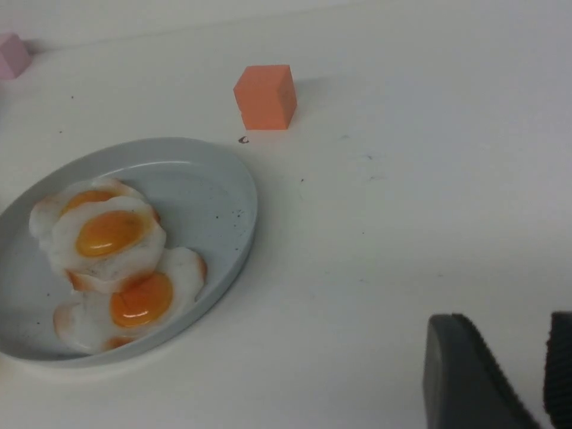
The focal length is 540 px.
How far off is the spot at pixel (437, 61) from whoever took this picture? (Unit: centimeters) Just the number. 43.4
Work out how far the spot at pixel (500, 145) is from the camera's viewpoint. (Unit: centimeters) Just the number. 34.8
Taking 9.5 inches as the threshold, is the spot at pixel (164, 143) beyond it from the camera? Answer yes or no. yes
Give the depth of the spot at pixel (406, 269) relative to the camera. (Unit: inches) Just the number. 11.6
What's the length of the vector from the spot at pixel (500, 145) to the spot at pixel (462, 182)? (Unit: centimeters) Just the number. 4.3
